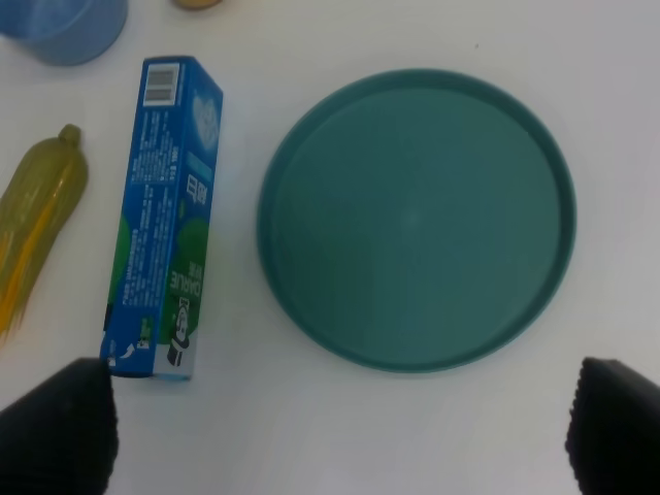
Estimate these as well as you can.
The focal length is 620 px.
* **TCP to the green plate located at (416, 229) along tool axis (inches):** 12.8
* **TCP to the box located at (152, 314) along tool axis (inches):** 11.0
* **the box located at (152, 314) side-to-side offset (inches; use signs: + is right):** -4.9
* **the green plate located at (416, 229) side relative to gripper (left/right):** right
